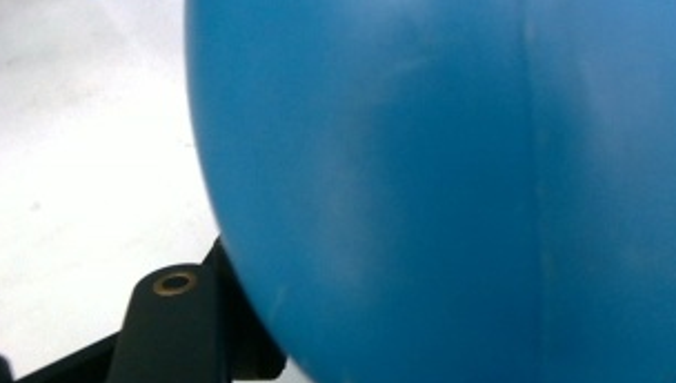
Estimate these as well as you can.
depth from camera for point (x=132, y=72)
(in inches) 12.4in
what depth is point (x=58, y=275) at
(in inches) 8.9in
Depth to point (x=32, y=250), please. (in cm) 23.7cm
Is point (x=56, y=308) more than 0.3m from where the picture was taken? no
